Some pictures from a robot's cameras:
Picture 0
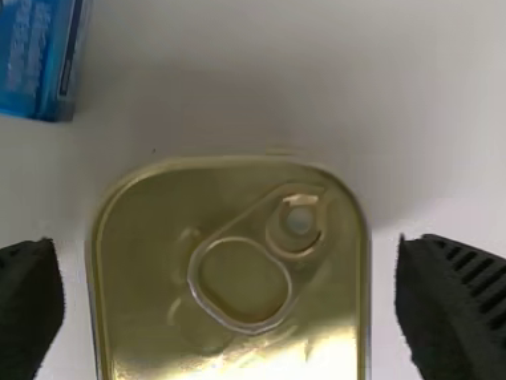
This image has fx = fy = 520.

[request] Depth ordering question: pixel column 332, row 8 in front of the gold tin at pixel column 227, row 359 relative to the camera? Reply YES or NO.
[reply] NO
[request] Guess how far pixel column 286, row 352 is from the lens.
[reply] 11.0 cm
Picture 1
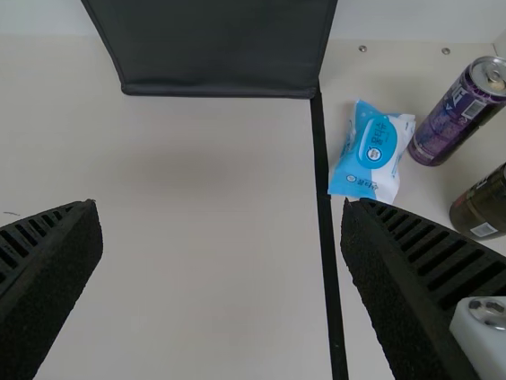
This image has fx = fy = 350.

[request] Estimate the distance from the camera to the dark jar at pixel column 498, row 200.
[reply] 38.4 cm
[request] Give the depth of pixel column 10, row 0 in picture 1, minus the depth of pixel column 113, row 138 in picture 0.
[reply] 37.7 cm
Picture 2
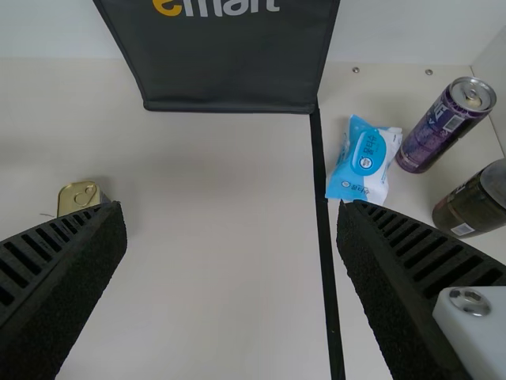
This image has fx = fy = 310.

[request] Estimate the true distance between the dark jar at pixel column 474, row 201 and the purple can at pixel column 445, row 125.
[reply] 10.2 cm
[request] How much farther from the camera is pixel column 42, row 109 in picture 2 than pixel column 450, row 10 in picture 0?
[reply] 38.9 cm
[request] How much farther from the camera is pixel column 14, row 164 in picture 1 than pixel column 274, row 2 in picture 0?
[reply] 33.5 cm
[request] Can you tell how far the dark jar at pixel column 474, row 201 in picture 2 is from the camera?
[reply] 38.0 cm
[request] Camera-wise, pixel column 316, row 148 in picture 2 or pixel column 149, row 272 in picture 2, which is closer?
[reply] pixel column 149, row 272 in picture 2
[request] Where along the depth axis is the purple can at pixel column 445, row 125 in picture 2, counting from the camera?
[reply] 39.6 cm
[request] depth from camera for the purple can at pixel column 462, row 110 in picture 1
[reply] 39.8 cm
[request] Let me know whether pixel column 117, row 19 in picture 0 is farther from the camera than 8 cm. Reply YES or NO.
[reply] YES
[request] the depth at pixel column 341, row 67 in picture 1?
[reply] 57.5 cm
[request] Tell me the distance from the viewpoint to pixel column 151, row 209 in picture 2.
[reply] 46.5 cm
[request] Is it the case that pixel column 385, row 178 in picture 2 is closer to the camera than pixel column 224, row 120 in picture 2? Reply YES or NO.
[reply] YES
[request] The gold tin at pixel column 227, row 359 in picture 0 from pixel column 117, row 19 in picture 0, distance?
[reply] 9.4 cm
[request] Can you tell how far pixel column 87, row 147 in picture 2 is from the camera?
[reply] 50.9 cm
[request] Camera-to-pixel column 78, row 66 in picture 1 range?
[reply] 55.7 cm
